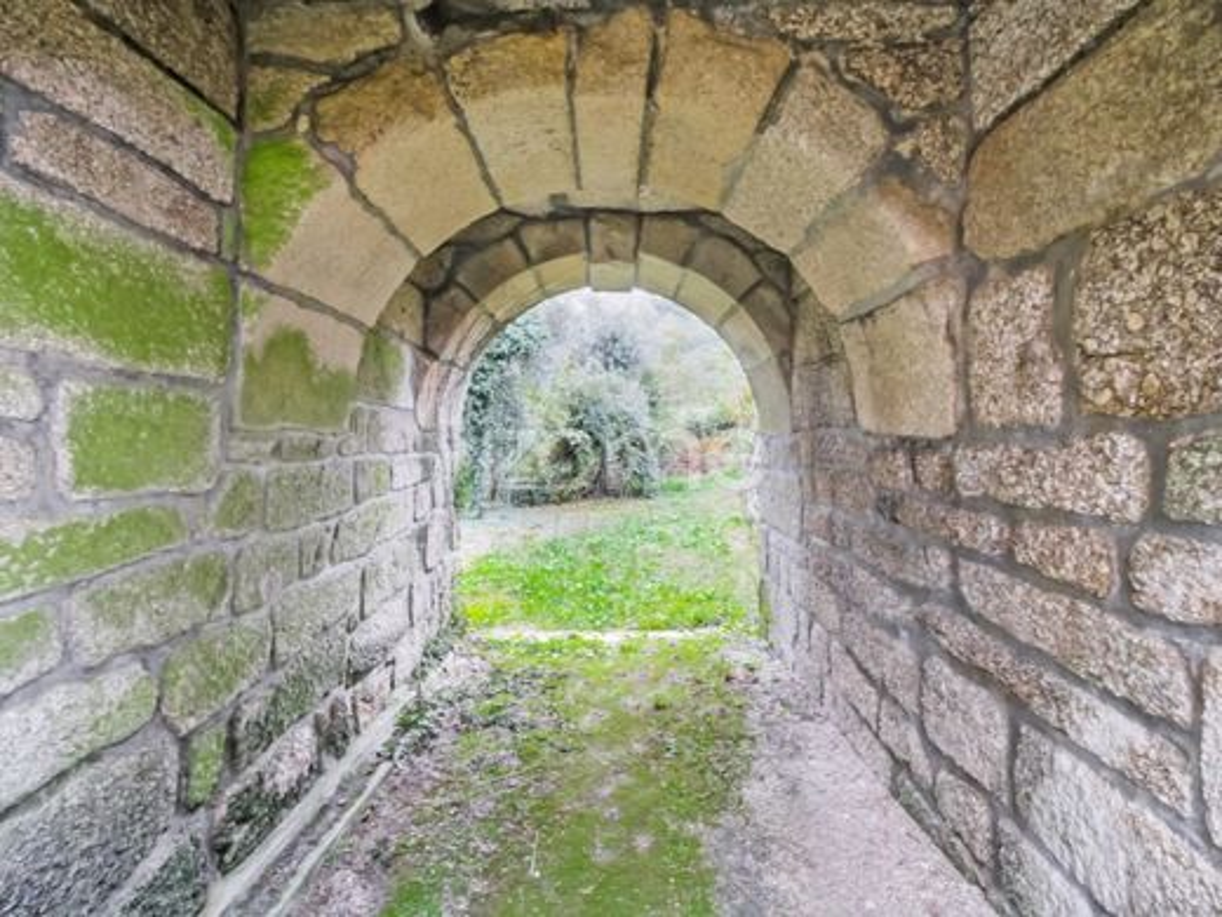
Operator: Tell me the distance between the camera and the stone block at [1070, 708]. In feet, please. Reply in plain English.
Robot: Approximately 4.0 feet.
